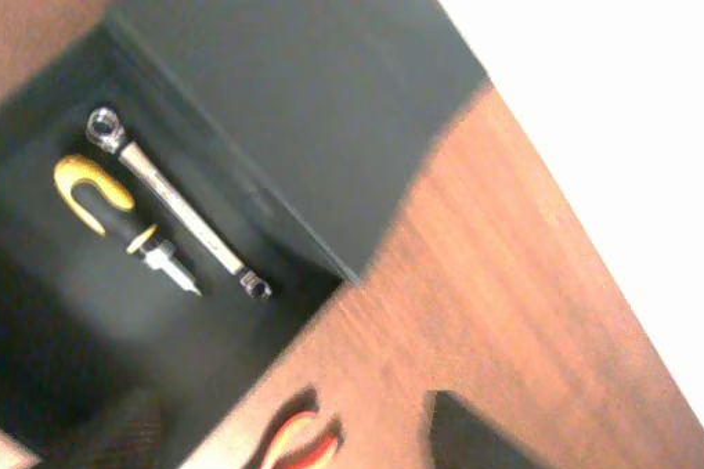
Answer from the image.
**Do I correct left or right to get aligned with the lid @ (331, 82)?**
right

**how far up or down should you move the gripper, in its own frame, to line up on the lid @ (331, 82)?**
up: 46 millimeters

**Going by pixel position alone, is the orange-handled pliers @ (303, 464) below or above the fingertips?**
below

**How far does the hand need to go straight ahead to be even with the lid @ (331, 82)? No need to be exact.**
263 millimeters

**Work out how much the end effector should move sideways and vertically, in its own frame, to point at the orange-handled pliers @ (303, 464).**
right: 10 millimeters, down: 226 millimeters

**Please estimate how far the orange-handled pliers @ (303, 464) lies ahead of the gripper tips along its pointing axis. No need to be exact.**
175 millimeters

